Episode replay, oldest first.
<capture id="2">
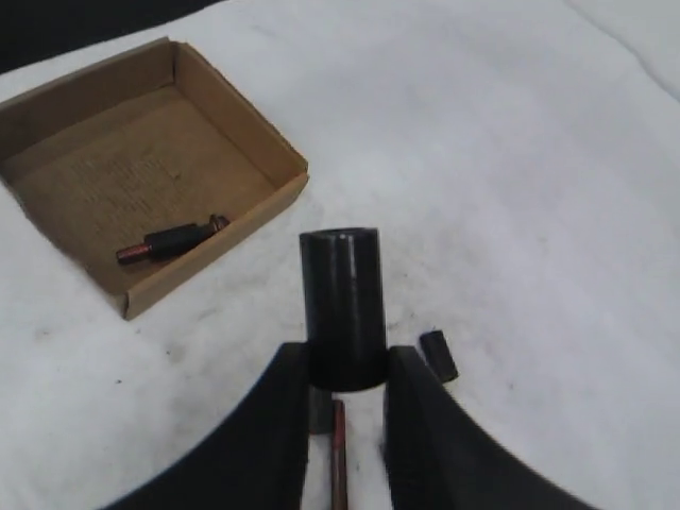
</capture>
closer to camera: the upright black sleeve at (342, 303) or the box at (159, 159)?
upright black sleeve
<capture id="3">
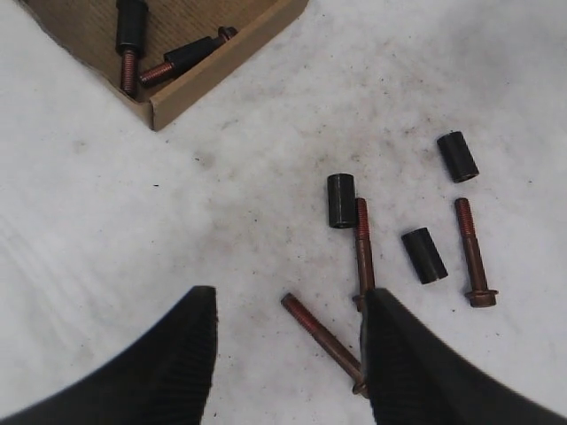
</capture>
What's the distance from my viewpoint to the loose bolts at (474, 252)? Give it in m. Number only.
0.290
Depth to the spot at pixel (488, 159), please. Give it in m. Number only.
0.326
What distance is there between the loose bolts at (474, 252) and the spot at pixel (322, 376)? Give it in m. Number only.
0.128
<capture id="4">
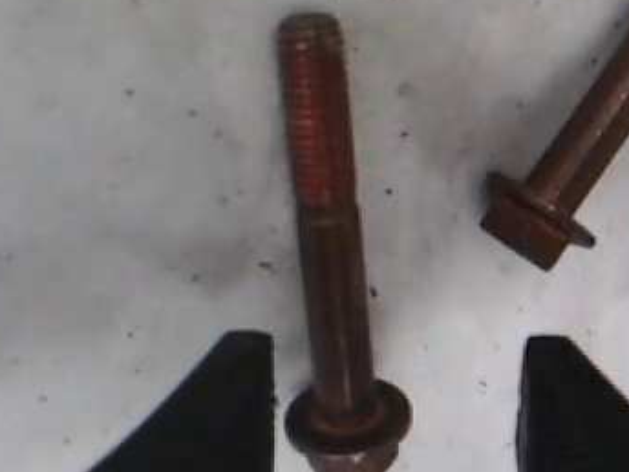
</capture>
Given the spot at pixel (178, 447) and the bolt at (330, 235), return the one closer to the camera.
spot at pixel (178, 447)
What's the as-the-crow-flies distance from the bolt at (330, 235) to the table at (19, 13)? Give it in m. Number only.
0.050
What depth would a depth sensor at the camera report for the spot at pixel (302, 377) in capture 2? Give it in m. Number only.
0.098
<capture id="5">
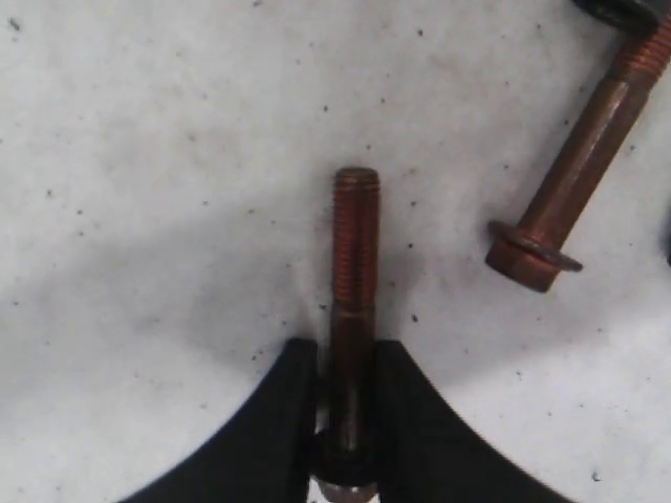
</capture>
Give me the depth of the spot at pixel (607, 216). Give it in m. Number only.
0.118
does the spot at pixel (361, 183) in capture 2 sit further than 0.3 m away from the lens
Yes.
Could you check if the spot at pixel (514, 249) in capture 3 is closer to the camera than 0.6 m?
Yes.
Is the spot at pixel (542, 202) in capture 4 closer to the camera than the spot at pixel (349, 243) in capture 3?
Yes.
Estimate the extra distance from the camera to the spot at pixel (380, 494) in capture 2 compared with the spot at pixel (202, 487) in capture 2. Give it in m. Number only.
0.255
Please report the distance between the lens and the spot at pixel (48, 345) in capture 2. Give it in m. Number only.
0.306
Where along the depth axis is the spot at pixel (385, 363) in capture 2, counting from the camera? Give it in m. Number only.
0.115
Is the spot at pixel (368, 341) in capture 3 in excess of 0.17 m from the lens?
No.
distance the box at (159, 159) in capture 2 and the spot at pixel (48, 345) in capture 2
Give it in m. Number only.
0.150
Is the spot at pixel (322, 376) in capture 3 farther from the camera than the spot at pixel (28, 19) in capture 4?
Yes.
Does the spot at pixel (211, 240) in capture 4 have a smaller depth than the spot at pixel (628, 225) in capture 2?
Yes.
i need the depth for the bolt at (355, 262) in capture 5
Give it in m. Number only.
0.103
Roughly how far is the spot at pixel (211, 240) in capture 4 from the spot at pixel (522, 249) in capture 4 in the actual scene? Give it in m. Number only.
0.048
